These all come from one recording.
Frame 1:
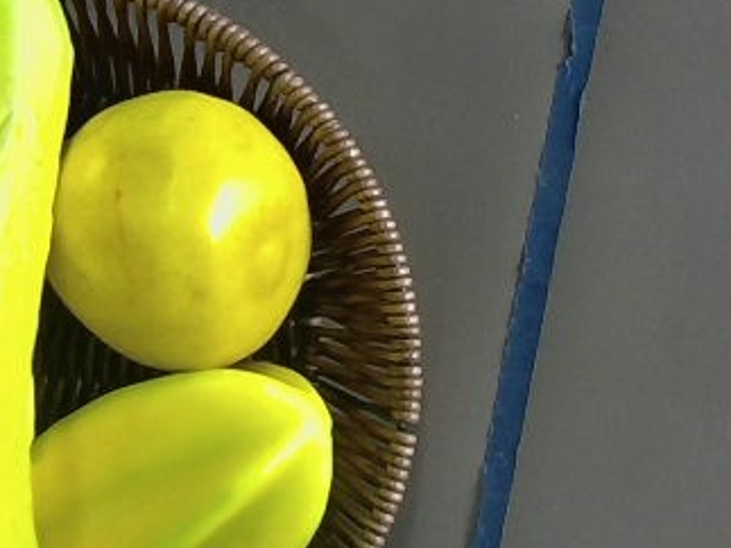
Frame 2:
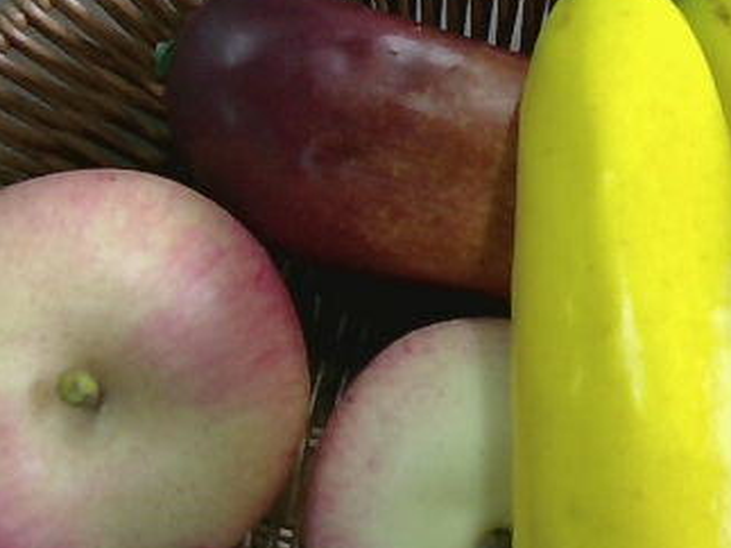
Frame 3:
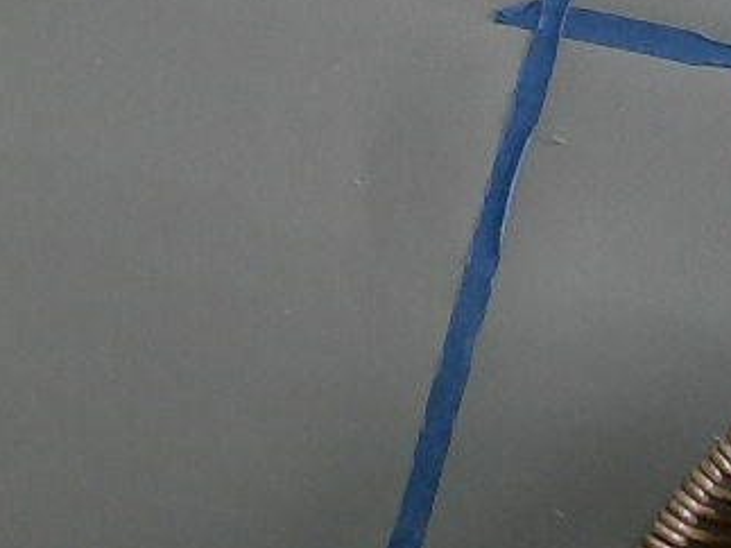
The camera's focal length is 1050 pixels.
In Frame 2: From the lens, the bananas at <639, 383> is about 15.5 cm away.
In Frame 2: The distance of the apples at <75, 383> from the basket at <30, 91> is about 8.6 cm.
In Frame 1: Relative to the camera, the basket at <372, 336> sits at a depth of 30.7 cm.
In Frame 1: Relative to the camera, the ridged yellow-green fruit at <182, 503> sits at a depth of 27.5 cm.
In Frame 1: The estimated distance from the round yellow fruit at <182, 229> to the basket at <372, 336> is 7.1 cm.
